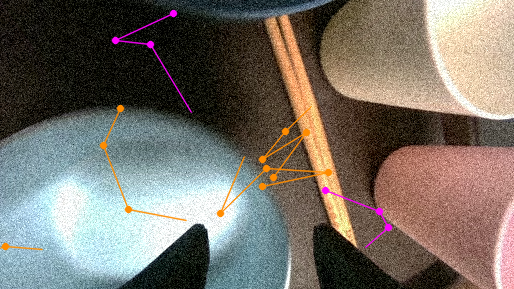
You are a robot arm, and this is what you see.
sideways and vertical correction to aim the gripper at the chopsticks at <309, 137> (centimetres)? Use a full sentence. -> For a straight-on approach to the chopsticks at <309, 137>, shift the end effector 3.1 centimeters to the right and 0.8 centimeters up.
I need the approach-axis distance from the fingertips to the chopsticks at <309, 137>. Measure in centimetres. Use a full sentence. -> Along where the gripper points, the separation between its tips and the chopsticks at <309, 137> is 7.0 centimeters.
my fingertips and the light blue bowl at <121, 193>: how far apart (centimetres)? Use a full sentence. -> The Euclidean distance from the gripper fingertips to the light blue bowl at <121, 193> is 7.8 centimeters.
